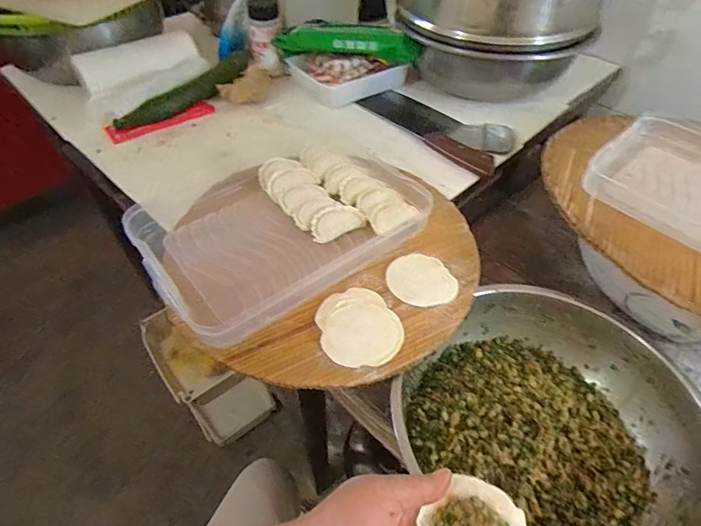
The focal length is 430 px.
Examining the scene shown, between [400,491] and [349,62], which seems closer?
[400,491]

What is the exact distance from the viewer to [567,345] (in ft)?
1.704

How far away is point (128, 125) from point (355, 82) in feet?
1.230

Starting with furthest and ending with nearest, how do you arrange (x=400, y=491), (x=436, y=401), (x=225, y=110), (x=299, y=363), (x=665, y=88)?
(x=665, y=88) → (x=225, y=110) → (x=436, y=401) → (x=299, y=363) → (x=400, y=491)

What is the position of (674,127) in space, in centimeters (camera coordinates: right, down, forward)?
(48.6, -20.3, 65.1)

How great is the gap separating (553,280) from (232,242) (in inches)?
18.59

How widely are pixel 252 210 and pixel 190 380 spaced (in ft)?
2.149

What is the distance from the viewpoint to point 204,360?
3.288ft

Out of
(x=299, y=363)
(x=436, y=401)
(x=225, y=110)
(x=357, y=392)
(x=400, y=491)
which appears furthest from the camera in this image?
(x=225, y=110)

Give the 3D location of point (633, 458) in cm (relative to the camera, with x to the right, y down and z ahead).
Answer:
(29.8, 20.7, 43.9)

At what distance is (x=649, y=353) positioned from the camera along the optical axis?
0.456m

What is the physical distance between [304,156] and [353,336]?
29.5 centimetres

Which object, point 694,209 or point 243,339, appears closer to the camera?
point 243,339

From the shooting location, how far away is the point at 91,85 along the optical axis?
692 millimetres

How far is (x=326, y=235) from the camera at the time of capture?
501mm

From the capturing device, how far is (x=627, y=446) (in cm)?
44.5

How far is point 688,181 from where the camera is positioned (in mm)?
561

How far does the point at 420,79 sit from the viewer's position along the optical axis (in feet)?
2.575

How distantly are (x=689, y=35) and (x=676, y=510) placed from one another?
0.797 meters

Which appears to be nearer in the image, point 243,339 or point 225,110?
point 243,339

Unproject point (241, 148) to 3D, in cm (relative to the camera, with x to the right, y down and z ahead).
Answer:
(-16.7, -17.3, 66.0)

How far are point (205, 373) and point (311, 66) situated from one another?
733 millimetres

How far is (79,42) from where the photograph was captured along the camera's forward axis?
2.331ft
